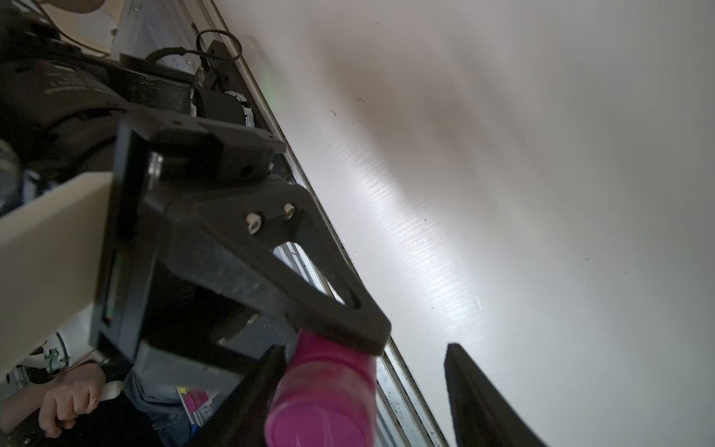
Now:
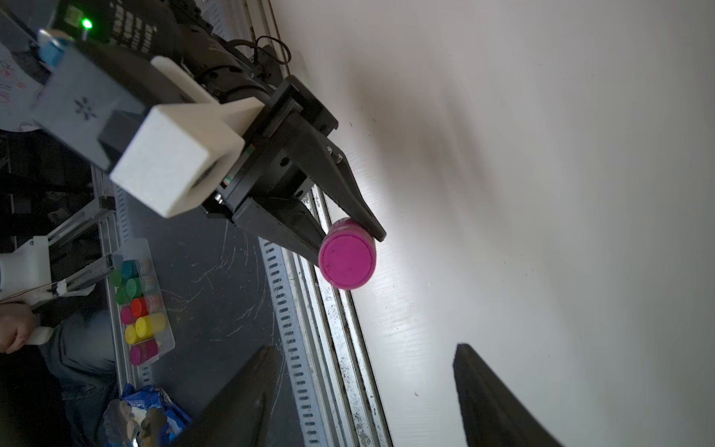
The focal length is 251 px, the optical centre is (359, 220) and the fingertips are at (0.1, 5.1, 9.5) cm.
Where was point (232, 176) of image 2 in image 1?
[112, 307]
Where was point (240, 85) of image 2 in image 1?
[92, 144]
